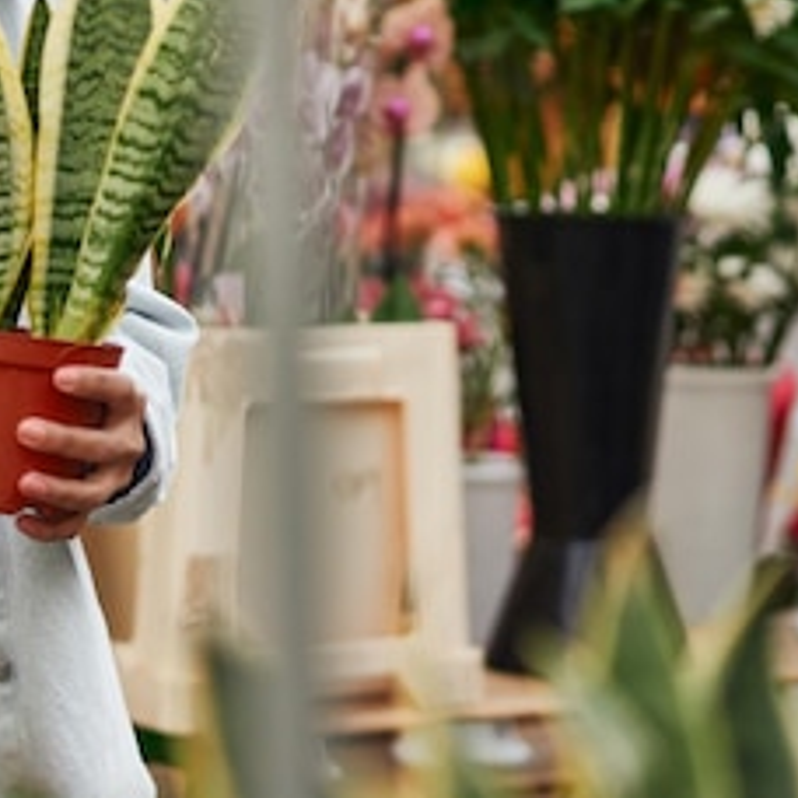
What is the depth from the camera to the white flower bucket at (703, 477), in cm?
378.5
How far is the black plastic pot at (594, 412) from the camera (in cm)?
343.6
